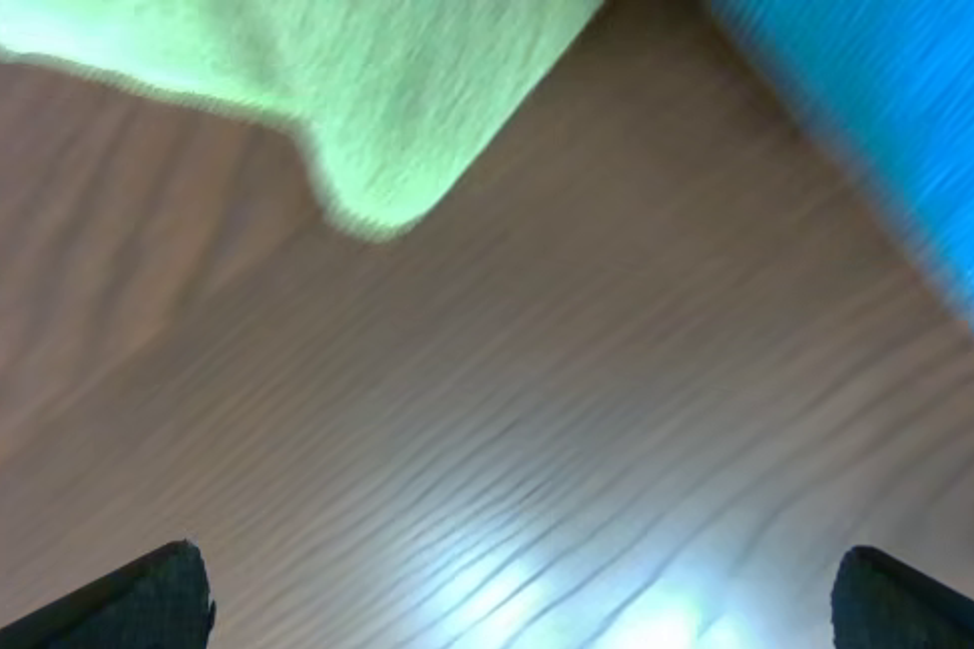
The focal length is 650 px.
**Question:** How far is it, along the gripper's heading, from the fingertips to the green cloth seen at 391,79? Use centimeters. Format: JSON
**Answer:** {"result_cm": 9.8}

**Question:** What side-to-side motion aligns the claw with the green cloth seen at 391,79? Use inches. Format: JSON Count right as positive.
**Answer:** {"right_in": -1.2}

